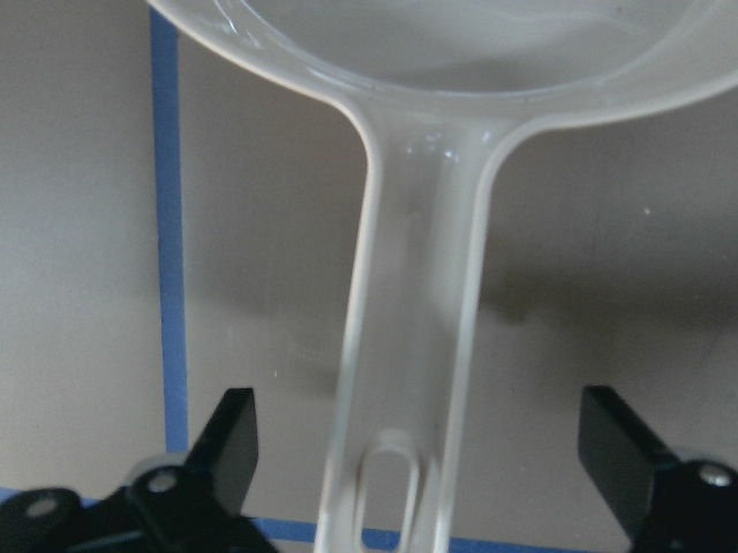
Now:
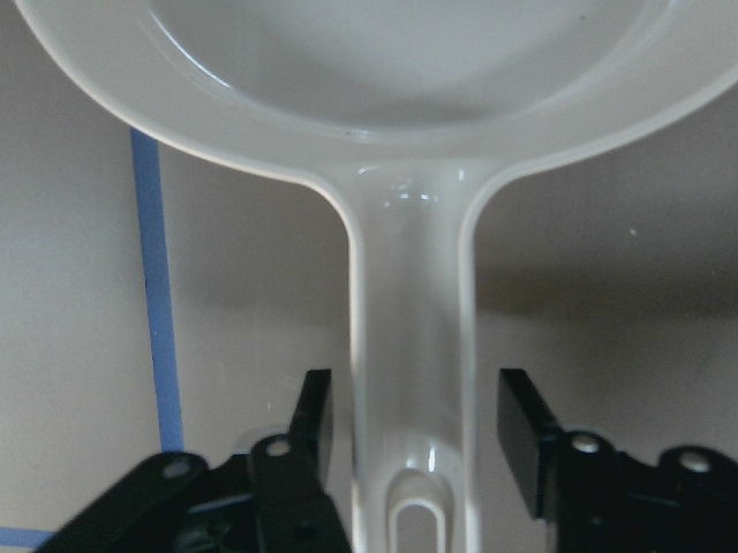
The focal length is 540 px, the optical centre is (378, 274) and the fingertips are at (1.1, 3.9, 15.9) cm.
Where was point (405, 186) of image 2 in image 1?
[431, 136]
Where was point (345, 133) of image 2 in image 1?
[378, 84]
